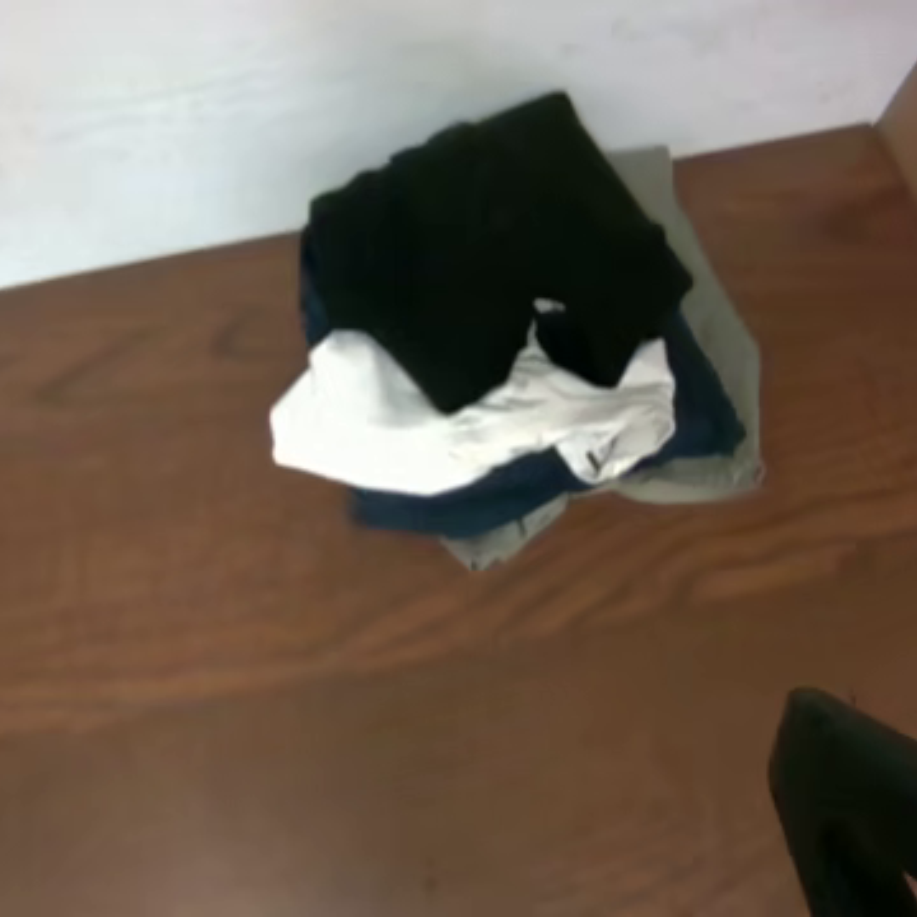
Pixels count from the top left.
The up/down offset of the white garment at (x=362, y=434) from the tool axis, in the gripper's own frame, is 5.2 inches down.
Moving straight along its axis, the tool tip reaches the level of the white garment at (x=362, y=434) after 15.9 inches.
